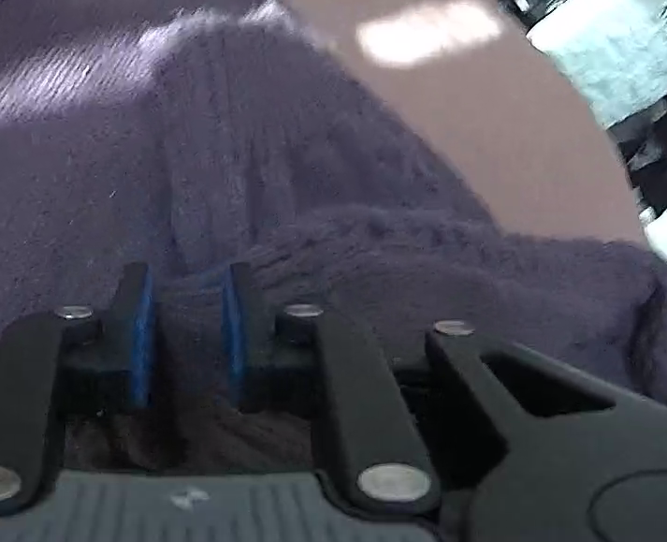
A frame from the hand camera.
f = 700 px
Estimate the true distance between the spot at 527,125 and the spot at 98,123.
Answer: roughly 51.7 cm
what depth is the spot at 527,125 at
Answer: roughly 65.4 cm
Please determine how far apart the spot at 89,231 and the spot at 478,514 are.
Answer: roughly 17.2 cm
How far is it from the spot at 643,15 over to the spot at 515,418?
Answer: roughly 124.2 cm
